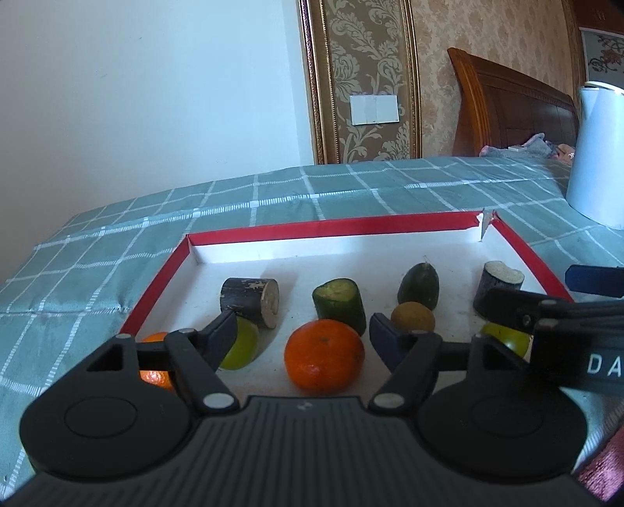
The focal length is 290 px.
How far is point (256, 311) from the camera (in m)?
0.18
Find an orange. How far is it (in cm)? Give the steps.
Position in the image: (323, 354)
Edge pixels: (285, 366), (363, 346)
Span in the image = √((363 - 285)² + (366 - 346)²) = 81 px
Actual span ≈ 4.3 cm
Distance = focal length · actual span / span in the image = 290 · 4.3 / 81 = 15.4 cm
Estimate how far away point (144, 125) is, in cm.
63.8
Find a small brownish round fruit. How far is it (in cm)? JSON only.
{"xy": [410, 316], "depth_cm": 16.8}
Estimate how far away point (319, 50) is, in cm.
63.5
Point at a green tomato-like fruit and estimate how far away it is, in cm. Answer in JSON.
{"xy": [241, 354], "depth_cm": 16.3}
